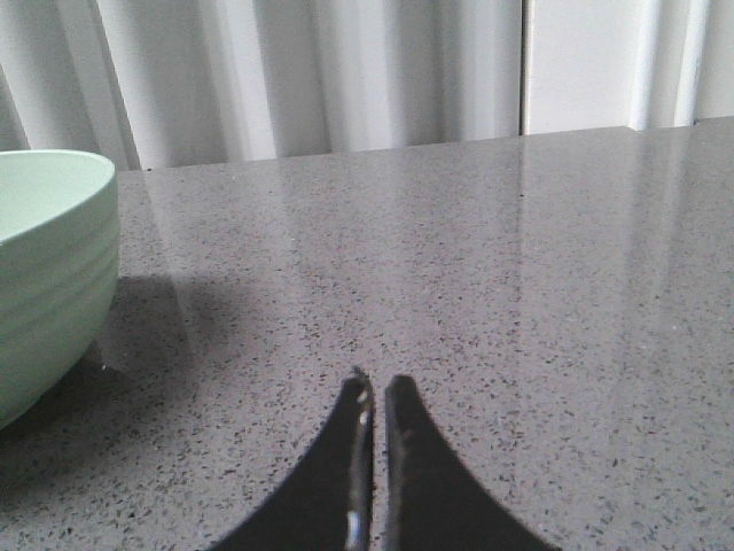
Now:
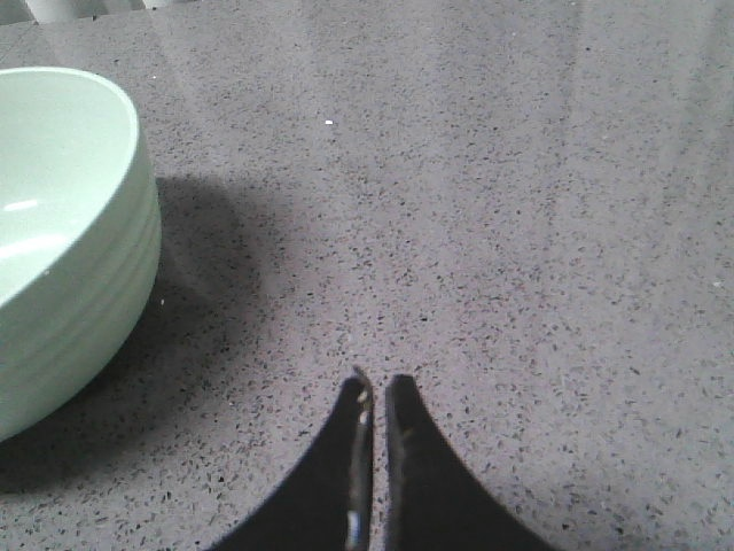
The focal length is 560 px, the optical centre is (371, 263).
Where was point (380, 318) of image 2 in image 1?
[322, 376]
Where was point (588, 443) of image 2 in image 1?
[524, 473]
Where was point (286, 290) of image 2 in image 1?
[231, 356]
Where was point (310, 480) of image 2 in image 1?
on the gripper
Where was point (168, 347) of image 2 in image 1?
[100, 402]
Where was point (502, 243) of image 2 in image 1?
[444, 320]
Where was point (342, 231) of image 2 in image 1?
[294, 312]
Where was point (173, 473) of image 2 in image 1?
[80, 510]
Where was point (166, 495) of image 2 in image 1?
[67, 530]
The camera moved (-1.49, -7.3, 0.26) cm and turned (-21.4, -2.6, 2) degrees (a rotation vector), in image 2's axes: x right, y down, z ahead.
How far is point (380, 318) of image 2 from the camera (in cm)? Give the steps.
Same point in image 1: (322, 376)
Lens distortion: small
With the camera's turn undone = (322, 376) rotated by (21.4, 2.6, -2) degrees = (348, 166)
Shift in y = 166 - 318 = -152 px
Pixels from centre = 166 - 263 = -97 px
Depth = (focal length · move down - pixels from centre · move ahead) / shift = (560 · (-7.3) - (-97) · 0.26) / (-152) = (-4088 - (-25.22)) / (-152) = -4062.78 / (-152) = 26.7 cm
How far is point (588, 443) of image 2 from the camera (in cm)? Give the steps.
Same point in image 1: (524, 473)
Lens distortion: small
With the camera's turn undone = (524, 473) rotated by (21.4, 2.6, -2) degrees = (545, 250)
Shift in y = 250 - 443 = -193 px
Pixels from centre = 250 - 263 = -13 px
Depth = (focal length · move down - pixels from centre · move ahead) / shift = (560 · (-7.3) - (-13) · 0.26) / (-193) = (-4088 - (-3.38)) / (-193) = -4084.62 / (-193) = 21.2 cm
